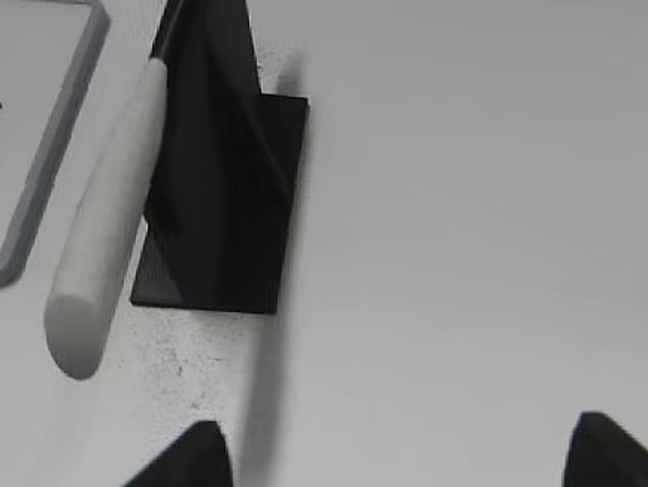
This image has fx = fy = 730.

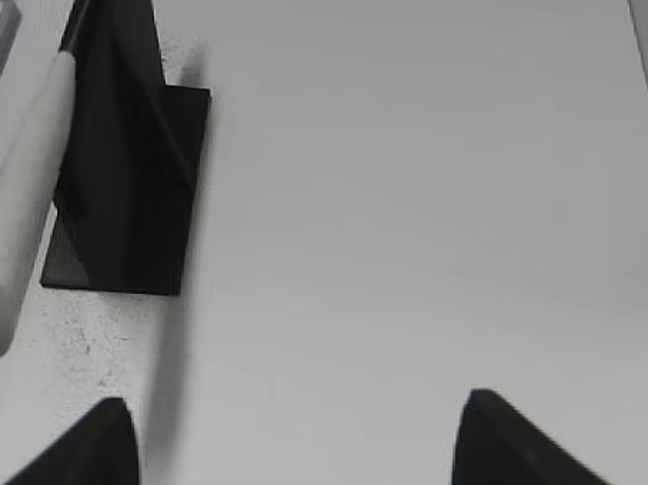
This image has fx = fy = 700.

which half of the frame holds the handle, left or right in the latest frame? Left
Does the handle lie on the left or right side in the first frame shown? Left
